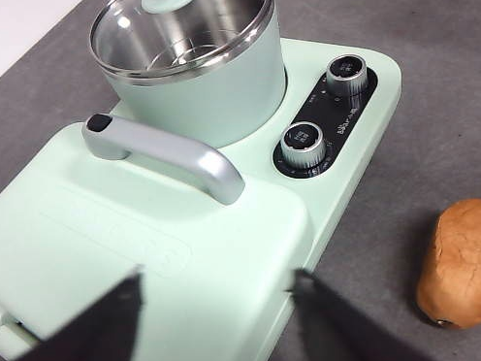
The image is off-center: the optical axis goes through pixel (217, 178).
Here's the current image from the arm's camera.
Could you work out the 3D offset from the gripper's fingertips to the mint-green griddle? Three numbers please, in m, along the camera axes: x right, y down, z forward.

(-0.104, 0.001, 0.212)

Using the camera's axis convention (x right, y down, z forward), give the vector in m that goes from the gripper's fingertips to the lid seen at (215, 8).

(-0.003, -0.190, 0.294)

